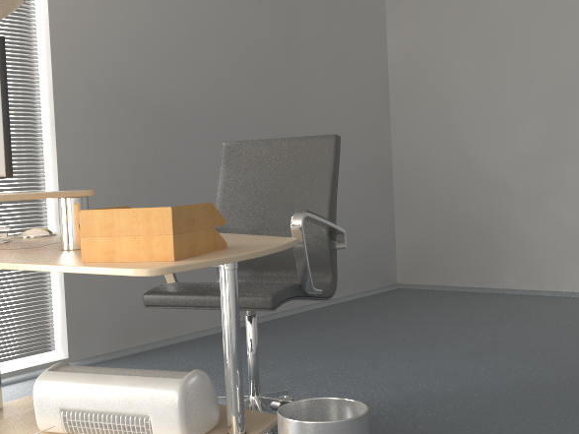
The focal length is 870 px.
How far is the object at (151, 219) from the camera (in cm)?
204.1
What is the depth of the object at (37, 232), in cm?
305.6
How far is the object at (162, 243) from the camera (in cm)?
204.3
